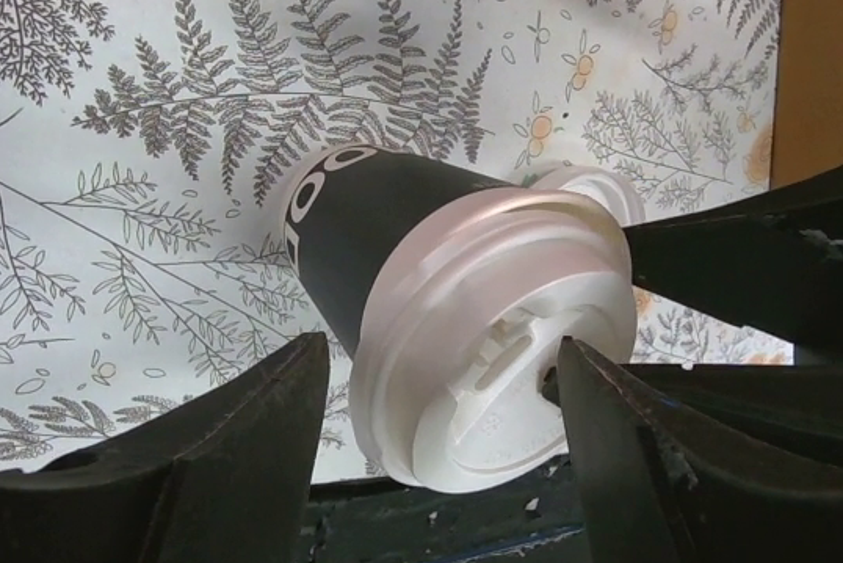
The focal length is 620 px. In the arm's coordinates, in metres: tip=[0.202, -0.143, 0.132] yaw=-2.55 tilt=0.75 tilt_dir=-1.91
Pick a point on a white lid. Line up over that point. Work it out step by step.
White lid: at (448, 410)
Where the gripper would land: (442, 349)
Offset right in the image: about -0.003 m
Offset up in the image: about -0.012 m
Image right, in the arm's axes = (cos(yaw), sin(yaw)) = (cos(-2.55), sin(-2.55)) = (-0.830, -0.558)
Image up, in the arm's axes = (-sin(yaw), cos(yaw)) = (0.558, -0.830)
Move = offset right * image right + offset up * image up = -0.003 * (-0.830, -0.558) + (-0.012) * (0.558, -0.830) = (-0.004, 0.012) m
Target = tip + move = (0.202, -0.143) + (-0.004, 0.012) = (0.198, -0.131) m
Length of the move = sqrt((-0.004)^2 + 0.012^2) = 0.013 m
Already lined up (within 0.02 m)? 0.013 < 0.02, so yes
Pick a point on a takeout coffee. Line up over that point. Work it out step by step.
Takeout coffee: at (452, 276)
Where the gripper would land: (442, 349)
Offset right in the image: about 0.002 m
Offset up in the image: about 0.019 m
Image right, in the arm's axes = (cos(yaw), sin(yaw)) = (cos(-2.55), sin(-2.55)) = (-0.830, -0.558)
Image up, in the arm's axes = (-sin(yaw), cos(yaw)) = (0.558, -0.830)
Move = offset right * image right + offset up * image up = 0.002 * (-0.830, -0.558) + 0.019 * (0.558, -0.830) = (0.009, -0.017) m
Target = tip + move = (0.202, -0.143) + (0.009, -0.017) = (0.211, -0.160) m
Length of the move = sqrt(0.009^2 + (-0.017)^2) = 0.019 m
Already lined up (within 0.02 m)? 0.019 < 0.02, so yes
